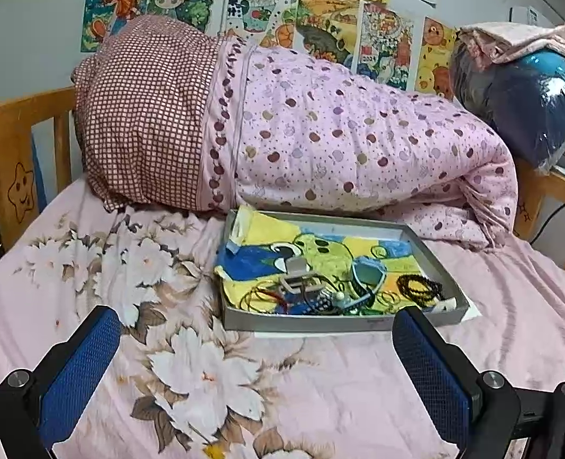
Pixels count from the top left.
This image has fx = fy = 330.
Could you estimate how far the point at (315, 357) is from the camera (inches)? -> 13.4 inches
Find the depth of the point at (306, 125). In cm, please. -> 54.4 centimeters
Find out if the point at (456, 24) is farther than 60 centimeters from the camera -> yep
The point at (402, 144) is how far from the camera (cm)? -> 54.4 centimeters
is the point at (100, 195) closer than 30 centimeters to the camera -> nope
